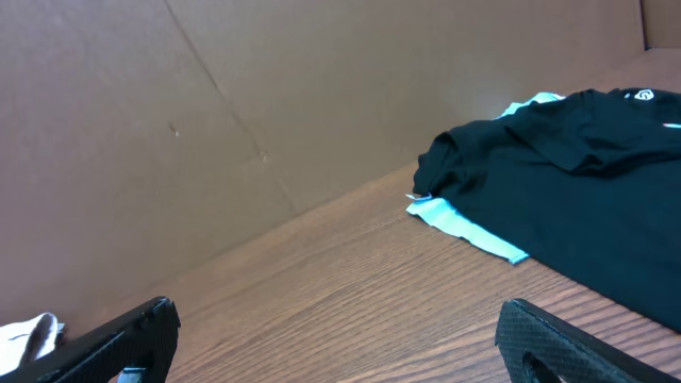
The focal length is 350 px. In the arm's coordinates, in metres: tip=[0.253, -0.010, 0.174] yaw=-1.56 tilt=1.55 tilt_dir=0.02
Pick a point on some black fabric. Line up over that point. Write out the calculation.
Black fabric: at (559, 173)
Going straight down, the gripper lands: below the image
Offset right in the image: about 0.180 m
Offset up in the image: about 0.265 m
Image right, in the arm's axes = (cos(yaw), sin(yaw)) = (cos(-1.56), sin(-1.56)) = (0.011, -1.000)
Image up, in the arm's axes = (-sin(yaw), cos(yaw)) = (1.000, 0.011)
Move = offset right * image right + offset up * image up = 0.180 * (0.011, -1.000) + 0.265 * (1.000, 0.011) = (0.267, -0.177) m
Goal = tip + move = (0.253, -0.010) + (0.267, -0.177) = (0.520, -0.187) m
Length of the move = sqrt(0.267^2 + (-0.177)^2) = 0.320 m
Lined up before moving (within 0.02 m)? 0.320 >= 0.02, so no
